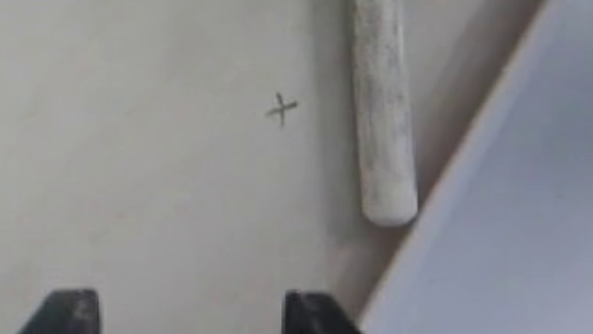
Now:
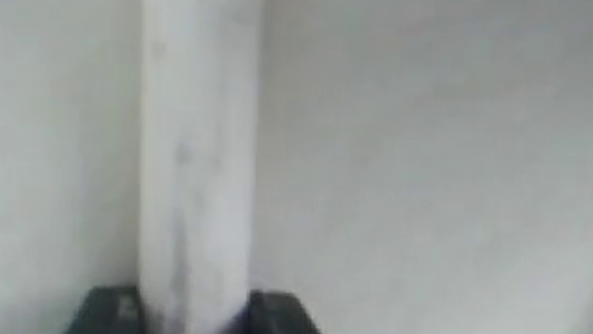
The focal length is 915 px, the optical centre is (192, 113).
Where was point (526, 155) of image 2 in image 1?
out of view
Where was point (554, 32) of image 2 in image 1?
out of view
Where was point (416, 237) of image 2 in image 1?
out of view
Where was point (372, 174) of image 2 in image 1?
out of view
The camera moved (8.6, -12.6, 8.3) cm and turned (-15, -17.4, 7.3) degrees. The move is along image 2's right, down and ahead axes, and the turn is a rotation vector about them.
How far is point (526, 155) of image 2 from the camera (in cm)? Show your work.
Same point in image 1: out of view, so can't triangulate
Estimated depth ≈ 12.1 cm
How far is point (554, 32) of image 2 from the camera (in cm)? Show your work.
Same point in image 1: out of view, so can't triangulate
Estimated depth ≈ 11.7 cm
